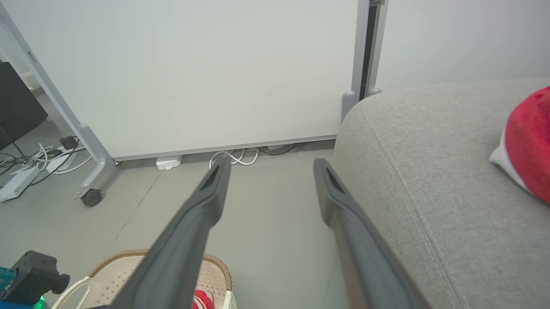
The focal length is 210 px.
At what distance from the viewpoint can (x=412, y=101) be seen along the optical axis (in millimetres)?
335

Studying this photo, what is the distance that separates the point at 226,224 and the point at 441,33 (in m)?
0.81

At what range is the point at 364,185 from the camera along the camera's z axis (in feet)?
0.94

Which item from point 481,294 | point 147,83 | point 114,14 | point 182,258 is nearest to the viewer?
point 182,258

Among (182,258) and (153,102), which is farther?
(153,102)

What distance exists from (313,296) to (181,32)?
2.412 ft

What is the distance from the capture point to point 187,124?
747mm

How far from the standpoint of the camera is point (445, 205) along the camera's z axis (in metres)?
0.19

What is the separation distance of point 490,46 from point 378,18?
1.150 ft

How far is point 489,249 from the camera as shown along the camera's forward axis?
15.0 cm

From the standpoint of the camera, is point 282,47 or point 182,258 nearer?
point 182,258

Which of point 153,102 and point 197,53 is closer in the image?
point 197,53

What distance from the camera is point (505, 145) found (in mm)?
187

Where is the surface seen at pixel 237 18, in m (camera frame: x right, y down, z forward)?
(-0.094, -0.355, 0.546)

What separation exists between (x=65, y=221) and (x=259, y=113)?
786mm

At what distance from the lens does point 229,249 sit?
21.86 inches

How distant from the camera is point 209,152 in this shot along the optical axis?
0.92 m

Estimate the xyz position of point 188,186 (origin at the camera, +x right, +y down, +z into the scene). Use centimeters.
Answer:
(-31.0, 12.3, 76.7)

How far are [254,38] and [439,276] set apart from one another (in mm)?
615

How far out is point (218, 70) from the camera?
62.9 cm

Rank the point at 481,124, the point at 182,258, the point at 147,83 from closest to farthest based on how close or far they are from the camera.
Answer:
the point at 182,258, the point at 481,124, the point at 147,83

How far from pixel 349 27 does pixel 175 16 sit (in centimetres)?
46.7

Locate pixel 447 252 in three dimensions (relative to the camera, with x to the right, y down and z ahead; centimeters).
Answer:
(14.2, 8.1, 16.5)
